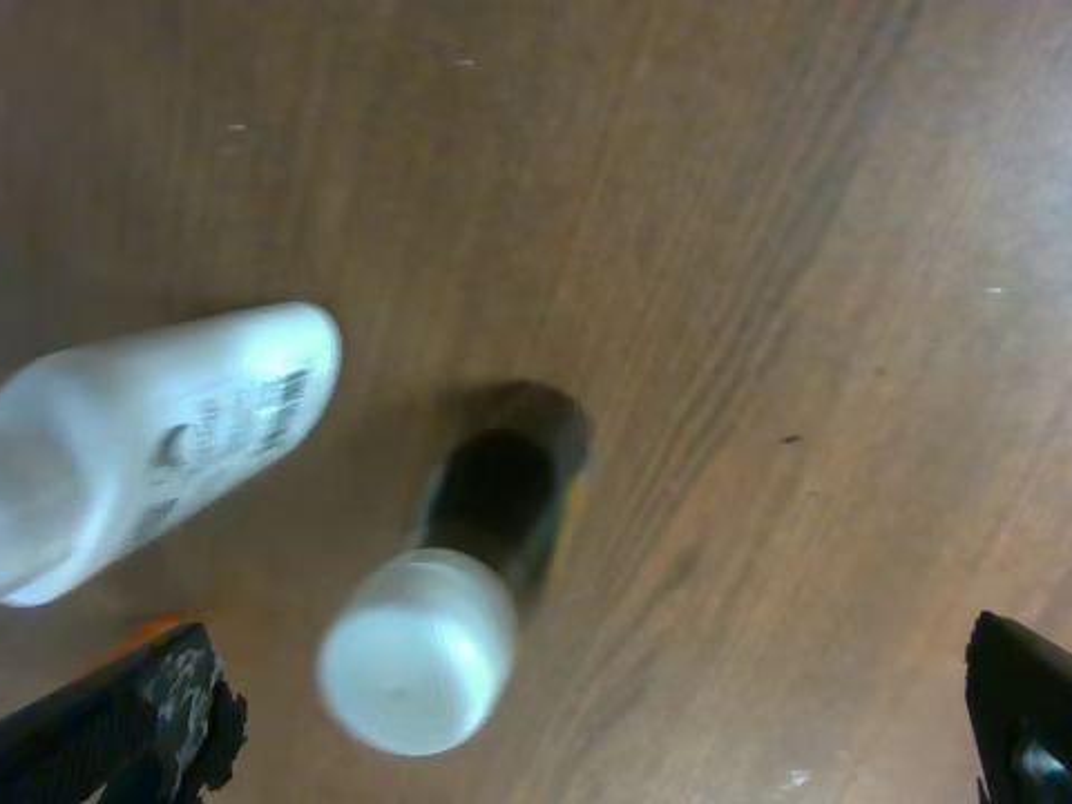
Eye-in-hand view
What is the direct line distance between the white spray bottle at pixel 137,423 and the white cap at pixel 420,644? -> approximately 7.5 centimetres
